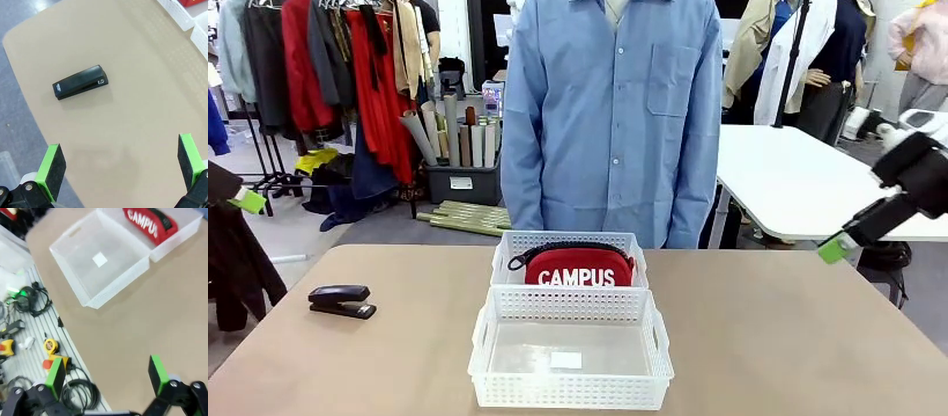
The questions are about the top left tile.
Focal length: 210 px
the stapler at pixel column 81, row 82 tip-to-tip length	11.5 centimetres
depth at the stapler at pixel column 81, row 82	43.0 centimetres
